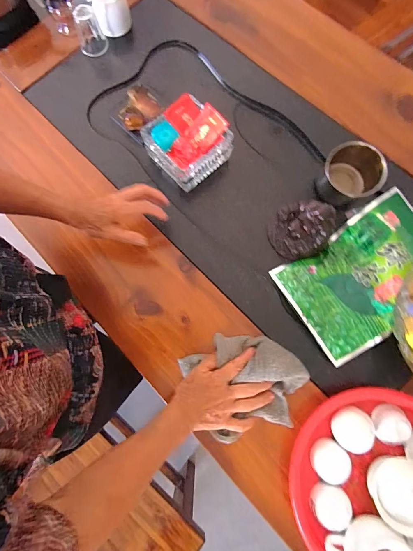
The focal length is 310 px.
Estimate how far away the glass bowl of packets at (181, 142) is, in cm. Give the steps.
Edge pixels: (158, 167), (221, 114)
Real size ≈ 15.1 cm
Apparent size = √((221 − 158)² + (167 − 114)²) = 82 px
Distance = focal length × real size ÷ apparent size = 310 × 15.1 ÷ 82 = 57.1 cm
